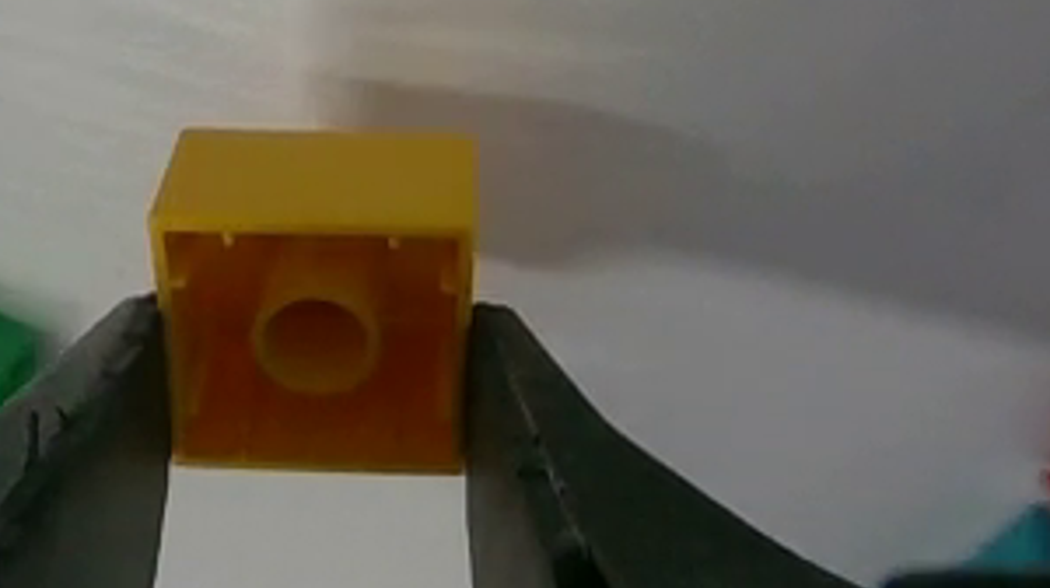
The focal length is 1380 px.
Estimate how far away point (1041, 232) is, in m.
0.147
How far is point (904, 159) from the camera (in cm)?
14.7
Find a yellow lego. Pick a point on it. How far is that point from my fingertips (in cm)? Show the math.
Where the fingertips would meet: pixel (316, 331), depth ≈ 14.9 cm
Yellow lego: pixel (313, 253), depth ≈ 13.7 cm
Ahead = object depth − fingertip depth = 13.7 − 14.9 = -1.2 cm
Right of the fingertips ≈ 0.0 cm
Down from the fingertips ≈ -0.9 cm
Distance = √(ahead² + right² + down²) = √((-1.2)² + 0.0² + (-0.9)²) = 1.5 cm
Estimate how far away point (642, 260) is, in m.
0.164
